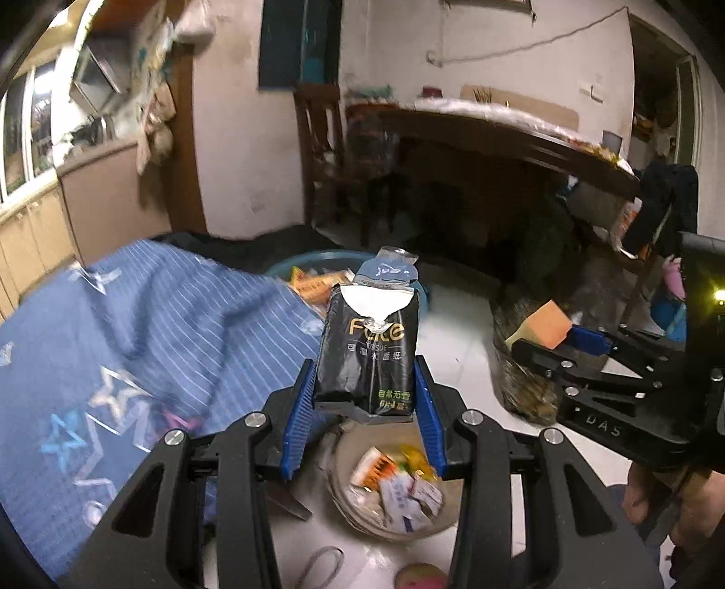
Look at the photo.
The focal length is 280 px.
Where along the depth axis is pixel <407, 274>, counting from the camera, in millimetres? 152 millimetres
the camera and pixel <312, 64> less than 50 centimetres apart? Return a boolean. false
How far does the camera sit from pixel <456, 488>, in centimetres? 44.1 centimetres
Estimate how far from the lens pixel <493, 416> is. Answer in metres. 0.730 metres
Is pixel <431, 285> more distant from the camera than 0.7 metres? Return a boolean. true
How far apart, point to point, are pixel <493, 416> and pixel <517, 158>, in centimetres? 72.5 centimetres
